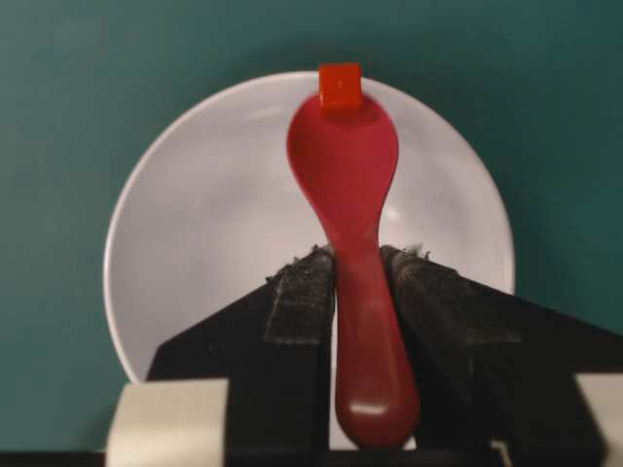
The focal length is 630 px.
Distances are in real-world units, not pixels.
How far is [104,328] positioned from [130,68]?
13.1cm

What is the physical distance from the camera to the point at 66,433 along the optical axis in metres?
0.289

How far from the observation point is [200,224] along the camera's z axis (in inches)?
10.74

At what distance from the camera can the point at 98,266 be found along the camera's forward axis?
11.94 inches

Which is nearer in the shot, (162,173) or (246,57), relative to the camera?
(162,173)

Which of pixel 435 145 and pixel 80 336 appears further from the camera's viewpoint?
pixel 80 336

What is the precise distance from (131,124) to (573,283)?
228 mm

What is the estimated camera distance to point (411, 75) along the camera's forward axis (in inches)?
12.50

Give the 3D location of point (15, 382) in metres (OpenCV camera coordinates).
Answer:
(-0.136, 0.065, 0.294)

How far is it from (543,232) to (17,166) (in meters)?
0.259

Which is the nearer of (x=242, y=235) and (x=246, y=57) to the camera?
(x=242, y=235)

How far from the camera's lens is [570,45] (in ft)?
1.044

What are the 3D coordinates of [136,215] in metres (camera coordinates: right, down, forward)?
(-0.066, -0.011, 0.243)

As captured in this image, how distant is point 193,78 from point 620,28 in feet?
0.714

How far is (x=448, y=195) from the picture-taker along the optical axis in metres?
0.258

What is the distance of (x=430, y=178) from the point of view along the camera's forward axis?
262 mm

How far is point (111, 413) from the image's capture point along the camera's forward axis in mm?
290
